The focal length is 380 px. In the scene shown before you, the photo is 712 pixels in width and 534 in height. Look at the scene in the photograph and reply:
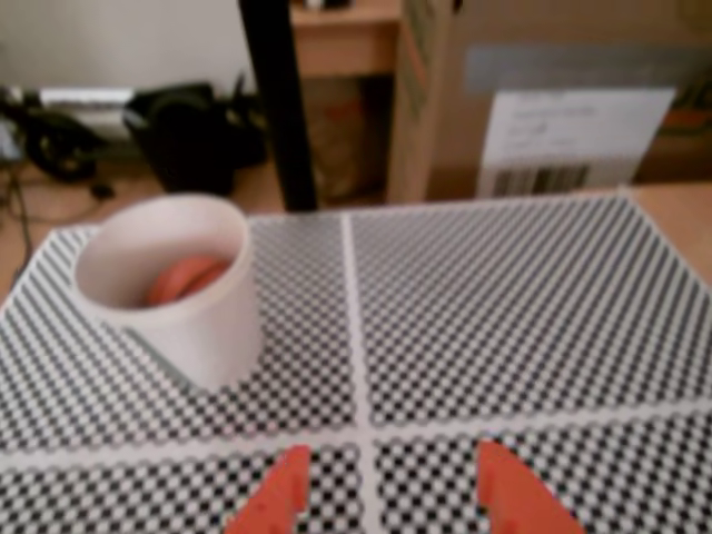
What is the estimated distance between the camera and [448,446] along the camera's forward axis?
0.22 m

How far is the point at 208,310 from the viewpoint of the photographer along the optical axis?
0.598ft

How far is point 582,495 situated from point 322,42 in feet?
3.04

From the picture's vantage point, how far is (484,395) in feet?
0.78

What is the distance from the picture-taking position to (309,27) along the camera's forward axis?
0.83 metres

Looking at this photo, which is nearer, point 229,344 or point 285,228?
point 229,344

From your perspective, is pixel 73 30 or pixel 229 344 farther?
pixel 73 30

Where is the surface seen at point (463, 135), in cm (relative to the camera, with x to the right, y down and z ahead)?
(13.6, -17.1, 48.3)

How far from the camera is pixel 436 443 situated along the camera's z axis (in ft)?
0.72

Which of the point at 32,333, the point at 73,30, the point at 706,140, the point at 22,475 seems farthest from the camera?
the point at 73,30

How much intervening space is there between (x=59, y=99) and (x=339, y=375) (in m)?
1.34

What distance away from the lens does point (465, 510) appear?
0.20m

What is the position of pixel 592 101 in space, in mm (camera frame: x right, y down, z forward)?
(276, -198, 447)

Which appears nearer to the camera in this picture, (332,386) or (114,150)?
(332,386)

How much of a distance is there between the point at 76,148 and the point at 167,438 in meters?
1.36

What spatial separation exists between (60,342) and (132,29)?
3.966 feet

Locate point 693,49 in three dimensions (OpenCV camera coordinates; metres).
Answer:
(0.366, -0.240, 0.402)

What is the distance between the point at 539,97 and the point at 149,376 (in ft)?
1.56

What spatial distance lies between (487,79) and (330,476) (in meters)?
0.42

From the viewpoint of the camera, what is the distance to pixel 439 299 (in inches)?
11.03

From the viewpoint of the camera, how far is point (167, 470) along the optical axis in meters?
0.21

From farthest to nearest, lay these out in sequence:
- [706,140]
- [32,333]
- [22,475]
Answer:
1. [706,140]
2. [32,333]
3. [22,475]

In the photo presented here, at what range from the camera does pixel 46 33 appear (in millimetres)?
1081
